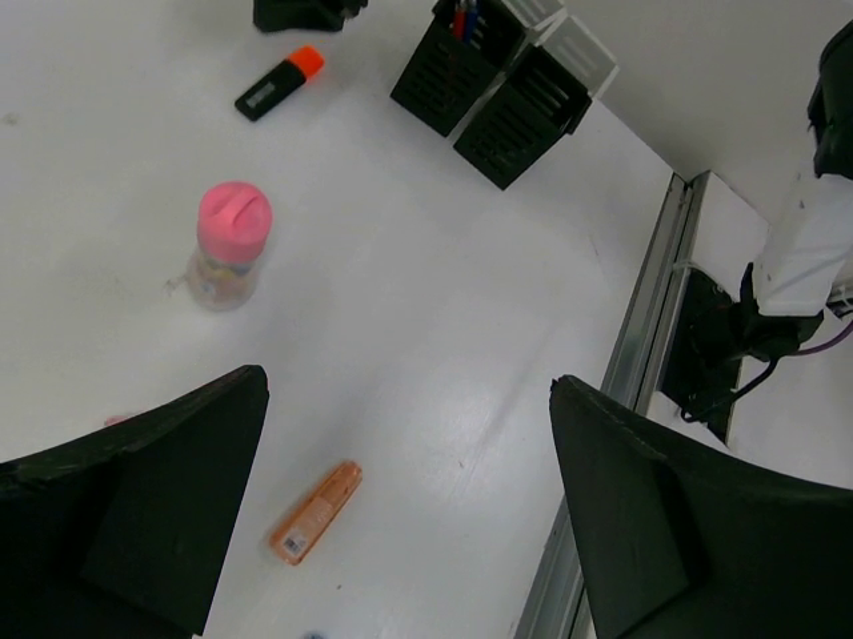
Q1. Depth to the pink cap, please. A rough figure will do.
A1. I'd say 300 mm.

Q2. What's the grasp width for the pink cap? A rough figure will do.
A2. Something like 40 mm.

